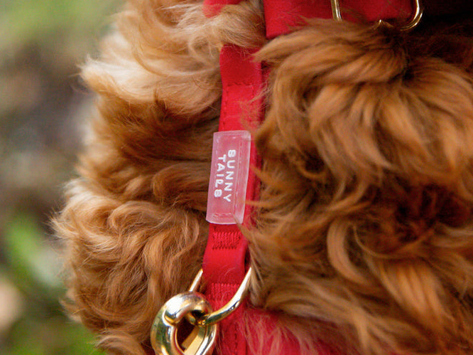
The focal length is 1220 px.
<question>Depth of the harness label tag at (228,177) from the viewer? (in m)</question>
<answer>Around 0.439m.</answer>
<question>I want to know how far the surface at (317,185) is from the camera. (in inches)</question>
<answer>Around 17.0in.</answer>
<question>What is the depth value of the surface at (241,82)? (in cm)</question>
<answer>Around 44.7cm.</answer>
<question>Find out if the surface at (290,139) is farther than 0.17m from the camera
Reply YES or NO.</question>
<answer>YES.</answer>
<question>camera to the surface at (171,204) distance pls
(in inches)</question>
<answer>Around 18.1in.</answer>
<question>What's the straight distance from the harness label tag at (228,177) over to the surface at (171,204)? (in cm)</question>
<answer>Around 3.3cm.</answer>
